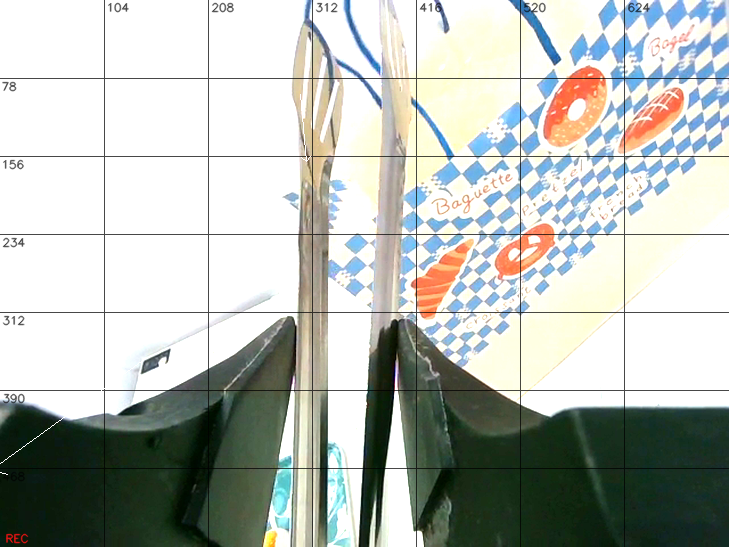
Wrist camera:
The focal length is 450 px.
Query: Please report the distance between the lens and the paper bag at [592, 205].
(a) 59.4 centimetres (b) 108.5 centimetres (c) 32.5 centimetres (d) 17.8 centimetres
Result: c
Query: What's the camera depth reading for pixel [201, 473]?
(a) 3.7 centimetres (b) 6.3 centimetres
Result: b
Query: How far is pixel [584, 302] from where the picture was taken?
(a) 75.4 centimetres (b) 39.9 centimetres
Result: b
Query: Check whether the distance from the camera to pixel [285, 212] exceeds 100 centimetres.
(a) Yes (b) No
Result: b
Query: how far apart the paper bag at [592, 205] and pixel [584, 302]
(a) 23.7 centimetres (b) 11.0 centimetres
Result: b
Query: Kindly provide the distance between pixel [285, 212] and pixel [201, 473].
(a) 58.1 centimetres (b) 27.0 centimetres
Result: a
